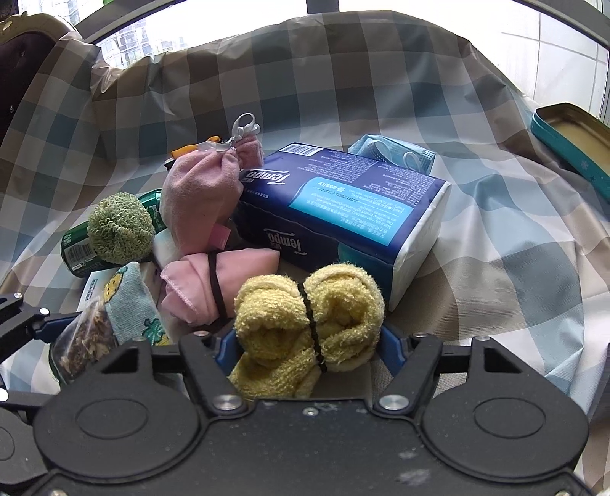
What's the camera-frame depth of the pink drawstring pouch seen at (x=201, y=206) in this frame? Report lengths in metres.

Its depth is about 0.181 m.

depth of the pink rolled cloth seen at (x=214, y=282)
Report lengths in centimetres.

17.3 cm from the camera.

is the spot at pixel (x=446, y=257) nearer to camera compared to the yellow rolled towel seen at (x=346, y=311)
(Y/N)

N

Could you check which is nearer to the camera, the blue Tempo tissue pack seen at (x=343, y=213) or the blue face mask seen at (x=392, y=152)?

The blue Tempo tissue pack is nearer.

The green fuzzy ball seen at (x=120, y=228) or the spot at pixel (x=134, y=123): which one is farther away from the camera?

The more distant is the spot at pixel (x=134, y=123).

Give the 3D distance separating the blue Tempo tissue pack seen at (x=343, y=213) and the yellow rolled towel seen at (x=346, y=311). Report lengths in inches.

2.9 in or so.

